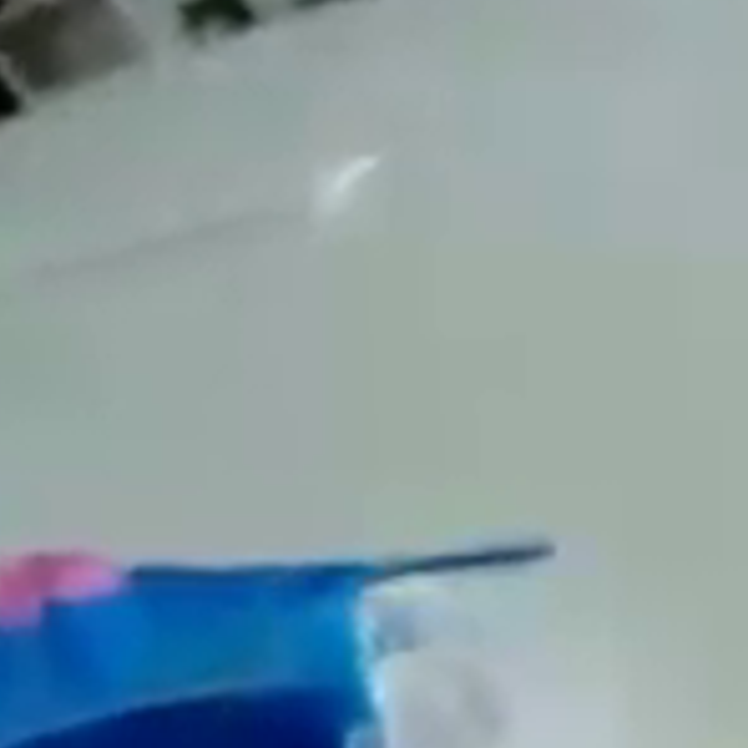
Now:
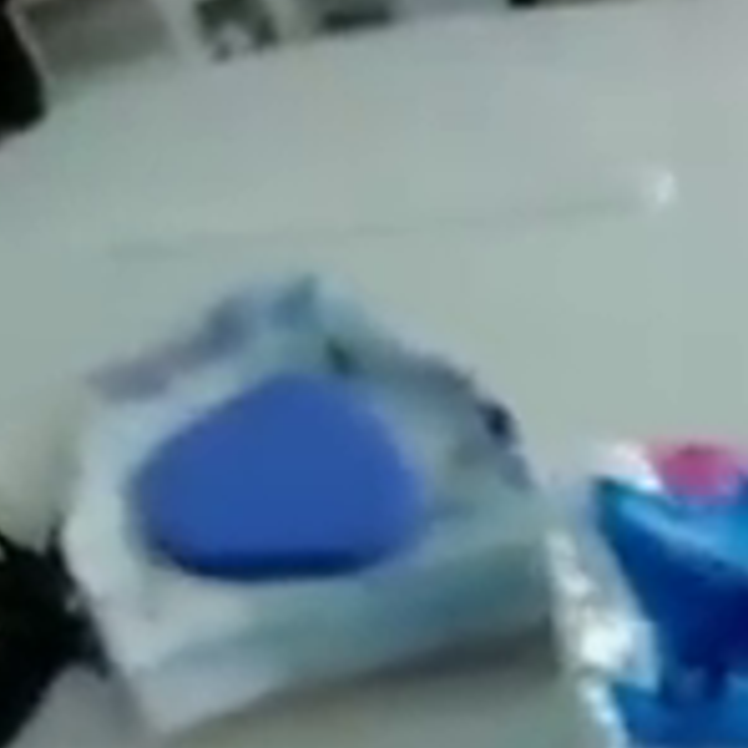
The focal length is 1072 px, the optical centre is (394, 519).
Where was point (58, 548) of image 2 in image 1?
out of view
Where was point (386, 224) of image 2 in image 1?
[77, 265]
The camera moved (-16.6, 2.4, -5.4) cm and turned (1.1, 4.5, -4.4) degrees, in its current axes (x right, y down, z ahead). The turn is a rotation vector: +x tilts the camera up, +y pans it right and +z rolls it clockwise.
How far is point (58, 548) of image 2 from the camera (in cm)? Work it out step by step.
Same point in image 1: out of view, so can't triangulate
Depth by eye ~ 29.7 cm
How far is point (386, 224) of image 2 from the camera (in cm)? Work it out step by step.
Same point in image 1: (77, 265)
Lens distortion: too large to triangulate
Depth by eye ~ 50.4 cm
